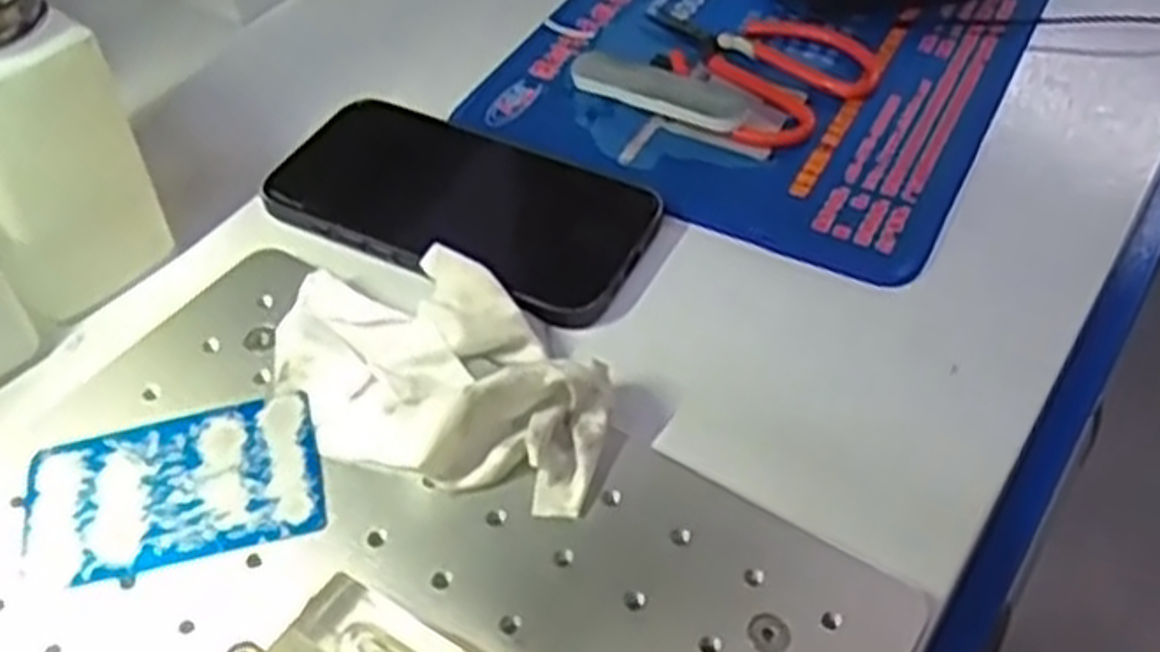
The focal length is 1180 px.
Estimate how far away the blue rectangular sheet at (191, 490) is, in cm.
35.9
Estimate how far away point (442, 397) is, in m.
0.369
